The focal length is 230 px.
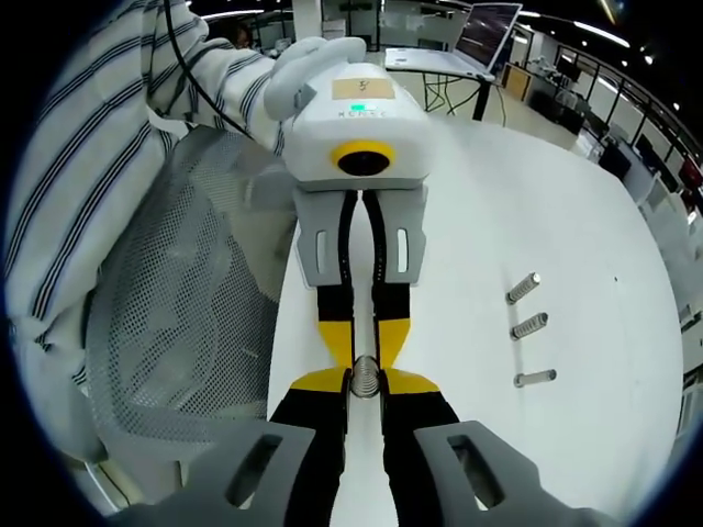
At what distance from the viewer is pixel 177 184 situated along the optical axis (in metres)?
0.176

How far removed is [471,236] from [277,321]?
0.265m

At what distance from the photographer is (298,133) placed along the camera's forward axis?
7.8 centimetres

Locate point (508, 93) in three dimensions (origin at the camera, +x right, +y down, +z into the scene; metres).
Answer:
(2.897, -3.435, 2.901)

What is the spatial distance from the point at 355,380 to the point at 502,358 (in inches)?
7.38

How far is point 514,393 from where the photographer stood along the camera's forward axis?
0.609 feet

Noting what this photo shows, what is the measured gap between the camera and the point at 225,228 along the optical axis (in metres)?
0.240

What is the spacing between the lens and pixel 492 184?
1.129 ft

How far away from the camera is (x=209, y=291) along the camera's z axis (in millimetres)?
205

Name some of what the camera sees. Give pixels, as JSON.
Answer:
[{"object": "mesh chair", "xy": [188, 286]}]

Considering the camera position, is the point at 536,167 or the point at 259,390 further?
the point at 536,167

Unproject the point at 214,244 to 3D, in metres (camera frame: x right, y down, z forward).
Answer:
(-0.163, -0.027, 0.222)

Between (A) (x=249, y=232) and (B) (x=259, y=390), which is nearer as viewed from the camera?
(B) (x=259, y=390)

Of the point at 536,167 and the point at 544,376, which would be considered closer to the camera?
the point at 544,376

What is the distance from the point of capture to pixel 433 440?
50 mm

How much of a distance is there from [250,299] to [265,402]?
12.7 cm

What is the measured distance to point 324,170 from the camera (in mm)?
106

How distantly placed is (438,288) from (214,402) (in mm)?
271
